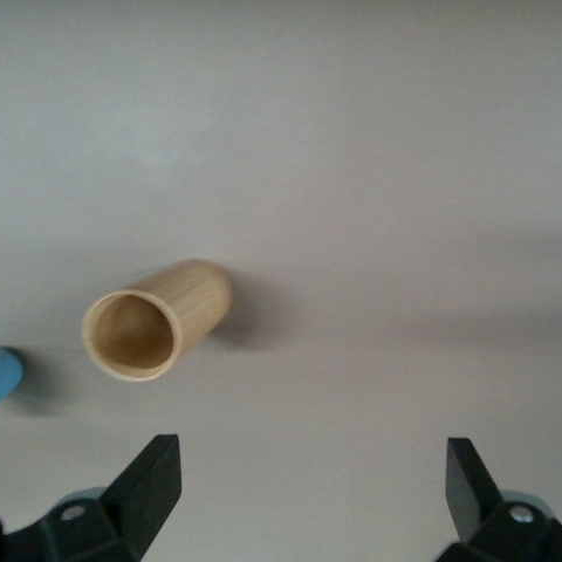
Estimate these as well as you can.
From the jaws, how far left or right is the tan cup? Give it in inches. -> 7.4 inches left.
